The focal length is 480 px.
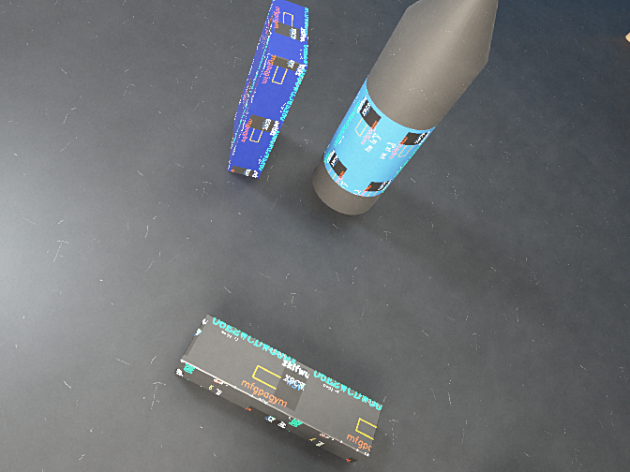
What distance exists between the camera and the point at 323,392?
1.403 feet

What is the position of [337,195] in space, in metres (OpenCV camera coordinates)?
(0.027, -0.049, 0.575)

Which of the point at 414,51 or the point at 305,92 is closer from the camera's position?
the point at 414,51

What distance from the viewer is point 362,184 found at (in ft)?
1.806

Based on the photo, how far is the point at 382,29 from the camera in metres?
0.855

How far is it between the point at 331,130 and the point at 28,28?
385mm

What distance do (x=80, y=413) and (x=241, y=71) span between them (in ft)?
1.539

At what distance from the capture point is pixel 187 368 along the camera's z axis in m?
0.407

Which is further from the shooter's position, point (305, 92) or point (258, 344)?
point (305, 92)

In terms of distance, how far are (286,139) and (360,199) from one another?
13.5cm

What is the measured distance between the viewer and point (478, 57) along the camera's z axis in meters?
0.420

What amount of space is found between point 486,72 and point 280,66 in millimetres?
606

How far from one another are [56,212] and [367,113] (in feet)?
1.043

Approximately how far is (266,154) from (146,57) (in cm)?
22.1

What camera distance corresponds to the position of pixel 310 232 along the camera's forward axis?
1.848ft

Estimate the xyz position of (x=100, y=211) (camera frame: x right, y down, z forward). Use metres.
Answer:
(-0.213, -0.025, 0.482)

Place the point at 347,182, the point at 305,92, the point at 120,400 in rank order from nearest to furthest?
the point at 120,400 < the point at 347,182 < the point at 305,92

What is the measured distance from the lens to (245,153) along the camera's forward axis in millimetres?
540

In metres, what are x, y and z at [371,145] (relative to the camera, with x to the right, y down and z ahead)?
(0.059, -0.094, 0.504)

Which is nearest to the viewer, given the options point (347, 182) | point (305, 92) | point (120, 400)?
point (120, 400)

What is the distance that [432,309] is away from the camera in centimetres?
56.9

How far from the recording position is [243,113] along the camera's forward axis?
53.0 cm
